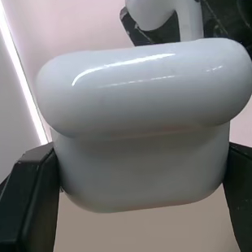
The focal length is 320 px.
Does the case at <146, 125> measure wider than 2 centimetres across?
yes
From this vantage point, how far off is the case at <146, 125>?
Roughly 74 millimetres.
